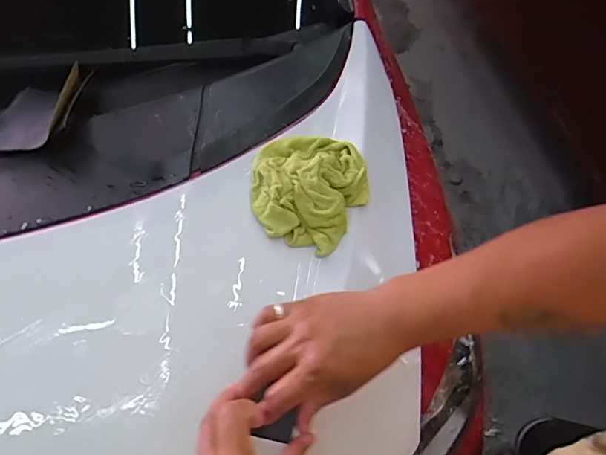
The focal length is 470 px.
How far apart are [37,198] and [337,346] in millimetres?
393

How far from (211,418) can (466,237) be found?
1.600m

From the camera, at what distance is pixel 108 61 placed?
637 mm

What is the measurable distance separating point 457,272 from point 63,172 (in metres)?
0.462

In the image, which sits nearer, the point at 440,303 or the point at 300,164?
the point at 440,303

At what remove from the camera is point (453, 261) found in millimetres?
415

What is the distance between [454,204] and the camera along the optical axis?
5.823 ft

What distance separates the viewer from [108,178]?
22.03 inches

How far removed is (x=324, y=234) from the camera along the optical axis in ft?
1.809

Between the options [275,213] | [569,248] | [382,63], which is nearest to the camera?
[569,248]

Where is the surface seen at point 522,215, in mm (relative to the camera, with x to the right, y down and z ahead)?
(905, -51, 1895)

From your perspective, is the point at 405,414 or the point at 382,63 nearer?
the point at 405,414

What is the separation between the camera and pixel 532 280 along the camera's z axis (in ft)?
1.264

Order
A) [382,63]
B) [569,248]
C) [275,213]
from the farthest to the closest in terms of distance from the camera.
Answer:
1. [382,63]
2. [275,213]
3. [569,248]

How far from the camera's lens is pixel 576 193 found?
1.910 m

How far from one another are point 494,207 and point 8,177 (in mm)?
1629

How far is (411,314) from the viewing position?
40.7 centimetres

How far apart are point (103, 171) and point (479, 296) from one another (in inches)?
17.47

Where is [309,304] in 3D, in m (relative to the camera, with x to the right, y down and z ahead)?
(0.007, 0.069, 0.433)

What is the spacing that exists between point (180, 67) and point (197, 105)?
9.9 cm

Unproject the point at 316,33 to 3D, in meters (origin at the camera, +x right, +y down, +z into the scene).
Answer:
(0.023, -0.311, 0.725)

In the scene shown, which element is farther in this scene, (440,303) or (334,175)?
(334,175)

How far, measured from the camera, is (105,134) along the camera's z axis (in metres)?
0.588
